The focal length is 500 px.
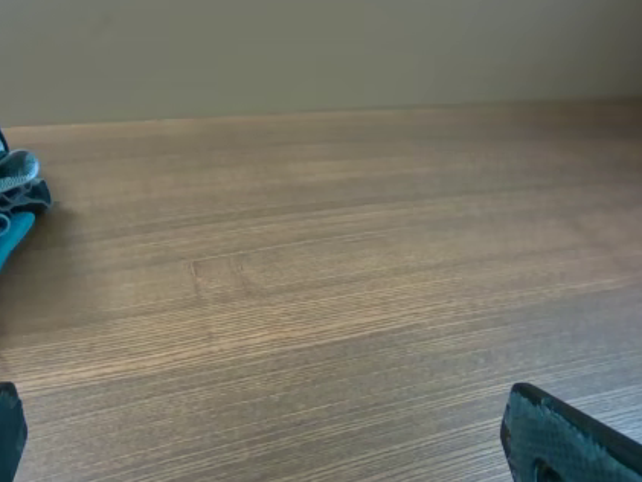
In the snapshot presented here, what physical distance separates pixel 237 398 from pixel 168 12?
0.42 metres

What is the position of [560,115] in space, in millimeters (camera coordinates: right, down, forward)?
(348, -185, 759)

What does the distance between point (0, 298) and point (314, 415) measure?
22.7cm

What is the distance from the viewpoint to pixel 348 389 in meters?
0.31

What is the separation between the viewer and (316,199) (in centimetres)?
48.0

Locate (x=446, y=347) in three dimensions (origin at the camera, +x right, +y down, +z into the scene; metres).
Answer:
(0.083, 0.072, 0.347)

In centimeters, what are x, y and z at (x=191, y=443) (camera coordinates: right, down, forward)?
(-7.0, 10.8, 26.0)

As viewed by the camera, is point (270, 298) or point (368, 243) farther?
point (368, 243)

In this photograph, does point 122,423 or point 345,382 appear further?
point 345,382

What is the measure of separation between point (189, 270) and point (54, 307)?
0.322ft

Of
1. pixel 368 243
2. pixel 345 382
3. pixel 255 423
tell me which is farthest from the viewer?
pixel 368 243

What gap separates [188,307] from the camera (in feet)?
1.11

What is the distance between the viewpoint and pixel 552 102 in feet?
2.63

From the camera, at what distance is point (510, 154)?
0.62m

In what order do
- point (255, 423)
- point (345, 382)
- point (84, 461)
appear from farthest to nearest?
point (345, 382)
point (255, 423)
point (84, 461)

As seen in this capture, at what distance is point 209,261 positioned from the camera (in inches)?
15.01

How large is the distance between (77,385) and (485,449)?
0.23 metres

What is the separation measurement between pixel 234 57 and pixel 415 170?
9.71 inches

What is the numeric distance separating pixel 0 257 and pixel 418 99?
0.57 metres

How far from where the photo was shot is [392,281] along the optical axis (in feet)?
1.30

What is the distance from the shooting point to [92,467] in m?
0.24

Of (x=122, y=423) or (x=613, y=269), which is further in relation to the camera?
(x=613, y=269)

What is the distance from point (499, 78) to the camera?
0.74 metres
